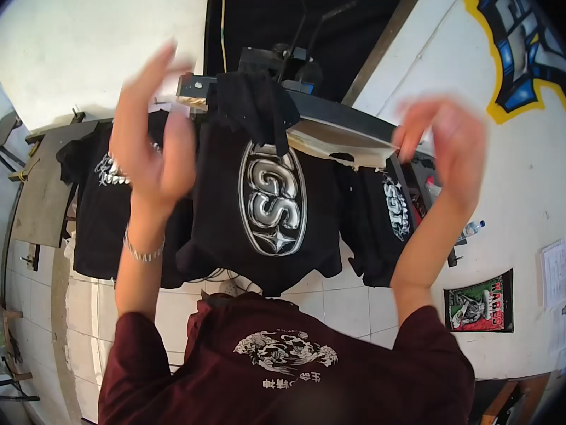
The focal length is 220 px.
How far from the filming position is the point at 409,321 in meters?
0.264

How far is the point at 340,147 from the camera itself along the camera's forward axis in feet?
1.102

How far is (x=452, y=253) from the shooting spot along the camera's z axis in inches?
34.25

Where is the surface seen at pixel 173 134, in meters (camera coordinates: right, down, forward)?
(-0.070, -0.051, 0.122)

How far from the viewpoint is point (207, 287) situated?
1.229m

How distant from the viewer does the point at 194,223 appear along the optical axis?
20.85 inches

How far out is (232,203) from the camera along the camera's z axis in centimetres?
55.7

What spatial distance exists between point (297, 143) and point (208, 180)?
347mm

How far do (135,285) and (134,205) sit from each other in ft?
0.412

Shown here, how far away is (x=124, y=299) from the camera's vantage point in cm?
23.8

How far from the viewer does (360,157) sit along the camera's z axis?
31.9 cm

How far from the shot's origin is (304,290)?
1.387 meters

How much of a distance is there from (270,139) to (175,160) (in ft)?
0.478

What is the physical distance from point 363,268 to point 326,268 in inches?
6.92

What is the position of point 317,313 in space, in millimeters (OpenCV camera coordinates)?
(239, 675, 1347)

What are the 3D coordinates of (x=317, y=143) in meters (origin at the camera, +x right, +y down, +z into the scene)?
(0.054, -0.104, 0.318)
